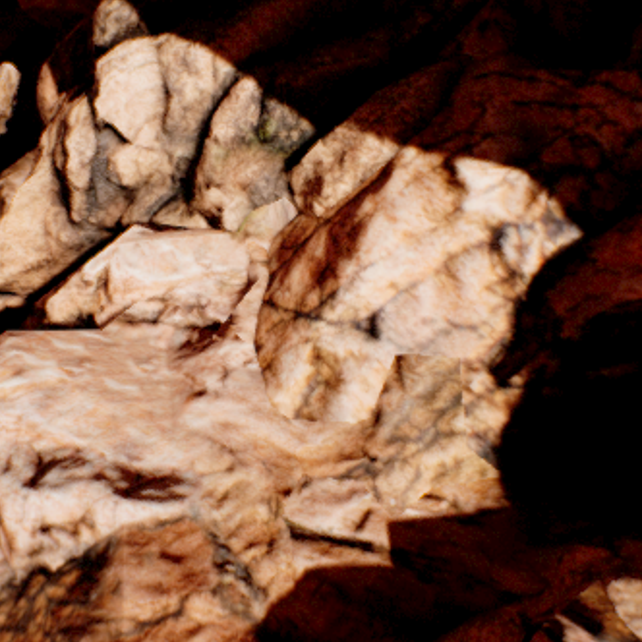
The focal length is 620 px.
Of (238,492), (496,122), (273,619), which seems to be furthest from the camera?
(496,122)

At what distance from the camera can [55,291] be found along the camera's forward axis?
6794 millimetres

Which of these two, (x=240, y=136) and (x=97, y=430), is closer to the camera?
(x=97, y=430)

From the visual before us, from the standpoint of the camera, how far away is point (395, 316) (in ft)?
18.1

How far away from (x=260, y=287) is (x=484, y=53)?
3470 millimetres

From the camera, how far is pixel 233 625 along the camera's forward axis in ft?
12.3

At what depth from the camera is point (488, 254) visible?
5.65 m

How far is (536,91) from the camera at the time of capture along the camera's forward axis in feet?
20.2

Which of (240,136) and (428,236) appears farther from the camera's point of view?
(240,136)

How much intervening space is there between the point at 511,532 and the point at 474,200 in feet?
9.35

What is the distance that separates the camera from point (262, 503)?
4.70 meters

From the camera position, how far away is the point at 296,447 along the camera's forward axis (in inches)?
205

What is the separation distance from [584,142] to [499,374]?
225cm

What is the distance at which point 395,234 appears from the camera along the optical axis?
5.84 meters

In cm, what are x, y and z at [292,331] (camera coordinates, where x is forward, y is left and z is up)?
(583, 28, -9)

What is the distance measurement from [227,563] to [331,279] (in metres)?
2.77

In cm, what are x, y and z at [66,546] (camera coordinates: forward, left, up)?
(416, 174, -152)

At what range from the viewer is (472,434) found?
204 inches

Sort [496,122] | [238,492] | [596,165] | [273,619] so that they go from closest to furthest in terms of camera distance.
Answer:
[273,619]
[238,492]
[596,165]
[496,122]

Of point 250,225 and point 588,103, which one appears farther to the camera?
point 250,225

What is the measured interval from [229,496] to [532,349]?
2.82 m

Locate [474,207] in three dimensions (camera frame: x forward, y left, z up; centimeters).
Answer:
(573, -138, 105)

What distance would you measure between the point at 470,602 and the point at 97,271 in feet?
15.9
